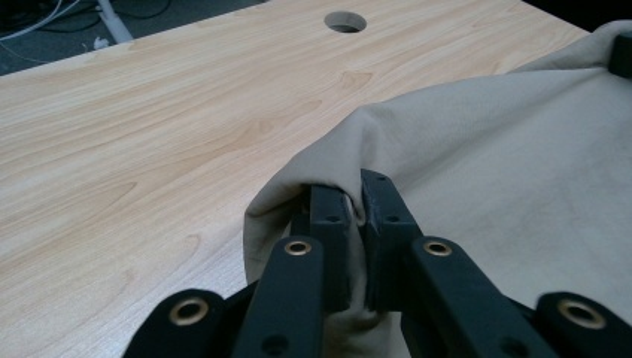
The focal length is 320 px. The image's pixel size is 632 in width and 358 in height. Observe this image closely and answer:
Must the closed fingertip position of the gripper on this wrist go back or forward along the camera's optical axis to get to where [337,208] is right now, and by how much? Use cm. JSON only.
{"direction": "back", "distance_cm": 2.7}

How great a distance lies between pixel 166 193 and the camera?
0.223 meters

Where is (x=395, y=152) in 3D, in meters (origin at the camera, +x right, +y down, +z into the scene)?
(0.029, -0.010, 0.120)

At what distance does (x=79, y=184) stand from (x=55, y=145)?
4.7 centimetres

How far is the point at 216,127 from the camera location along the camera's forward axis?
10.33 inches

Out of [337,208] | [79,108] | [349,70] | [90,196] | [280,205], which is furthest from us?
[349,70]

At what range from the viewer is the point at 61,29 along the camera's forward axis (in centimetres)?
141.4

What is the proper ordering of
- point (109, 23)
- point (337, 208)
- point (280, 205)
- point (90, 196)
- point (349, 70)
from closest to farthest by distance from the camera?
point (337, 208) → point (280, 205) → point (90, 196) → point (349, 70) → point (109, 23)

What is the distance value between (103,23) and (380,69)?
1.650m

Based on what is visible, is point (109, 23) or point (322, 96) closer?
point (322, 96)

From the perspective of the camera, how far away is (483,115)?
147mm

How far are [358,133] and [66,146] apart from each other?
0.239 metres

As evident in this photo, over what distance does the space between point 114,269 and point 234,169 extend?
0.098 meters

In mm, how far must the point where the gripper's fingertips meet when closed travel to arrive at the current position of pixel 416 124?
40

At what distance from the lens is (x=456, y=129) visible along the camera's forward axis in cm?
13.7

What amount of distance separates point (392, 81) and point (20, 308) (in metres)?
0.320

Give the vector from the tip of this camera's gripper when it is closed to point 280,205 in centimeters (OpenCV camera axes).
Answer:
(-2.2, 0.7, 0.0)

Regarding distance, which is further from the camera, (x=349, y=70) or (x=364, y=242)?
(x=349, y=70)

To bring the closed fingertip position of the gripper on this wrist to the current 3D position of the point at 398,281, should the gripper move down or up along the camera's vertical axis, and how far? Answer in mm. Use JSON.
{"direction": "down", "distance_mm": 23}

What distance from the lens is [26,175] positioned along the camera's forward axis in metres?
0.223

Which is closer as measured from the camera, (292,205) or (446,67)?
(292,205)

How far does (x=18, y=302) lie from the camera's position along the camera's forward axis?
17.6cm

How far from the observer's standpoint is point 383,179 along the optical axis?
0.099 meters

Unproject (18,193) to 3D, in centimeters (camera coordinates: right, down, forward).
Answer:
(-19.9, 0.9, 21.5)

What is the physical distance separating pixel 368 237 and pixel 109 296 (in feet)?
0.557

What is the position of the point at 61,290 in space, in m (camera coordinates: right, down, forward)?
(-0.143, 0.062, 0.181)

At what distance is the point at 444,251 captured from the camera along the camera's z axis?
0.071 m
